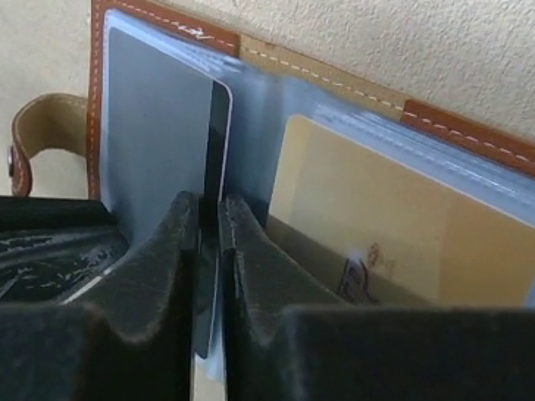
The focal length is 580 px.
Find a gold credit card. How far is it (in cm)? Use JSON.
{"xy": [353, 212], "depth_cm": 12.2}
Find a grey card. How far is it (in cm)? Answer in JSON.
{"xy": [166, 112], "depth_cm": 15.6}
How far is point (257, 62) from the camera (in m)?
0.136
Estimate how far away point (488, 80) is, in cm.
10.3
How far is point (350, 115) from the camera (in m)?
0.120
